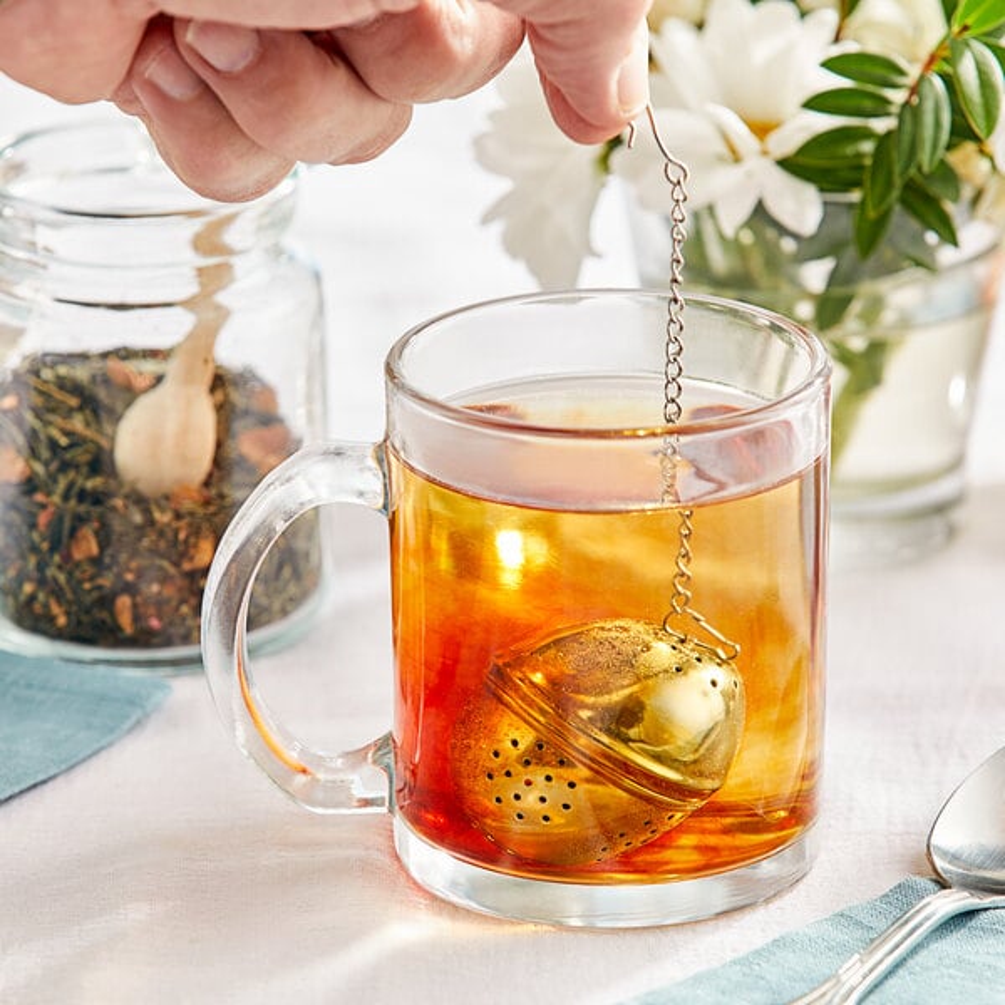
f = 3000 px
real length of the mug handle (inches)? Digits only. 2.5
Grasp planning: width of the mug handle (inches)? Digits only. 1.6
4.1 inches of clearance, enough for the tea liquid in mug located at (602,578)? Yes or no? yes
What's the z-distance of the wooden tea scoop from the camera (inches)? Digits only. 25.7
Say the depth of the mug handle. Answer in inches. Digits only. 22.3
I want to know how far the tea liquid in mug located at (602,578) is from the camera. Answer in inches. Digits only. 21.0
